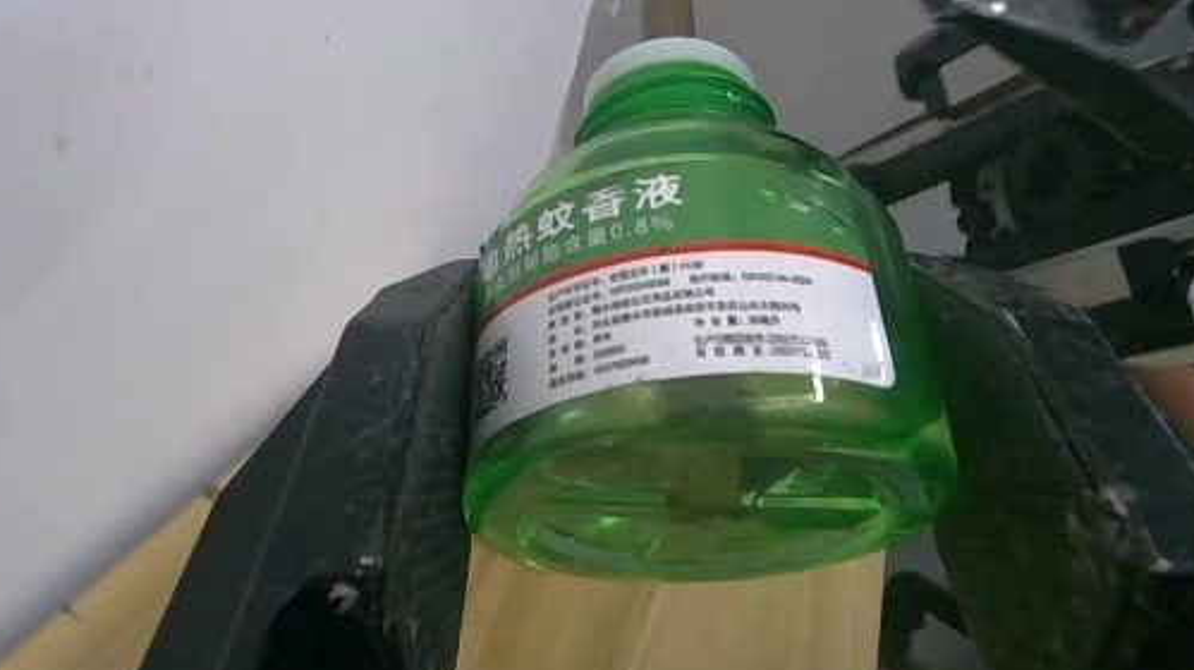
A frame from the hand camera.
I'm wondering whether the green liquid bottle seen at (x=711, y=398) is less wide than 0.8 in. No
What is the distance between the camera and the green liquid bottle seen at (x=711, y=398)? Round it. It's roughly 7 cm from the lens.
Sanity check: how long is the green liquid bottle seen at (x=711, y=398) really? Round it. Approximately 5 cm.
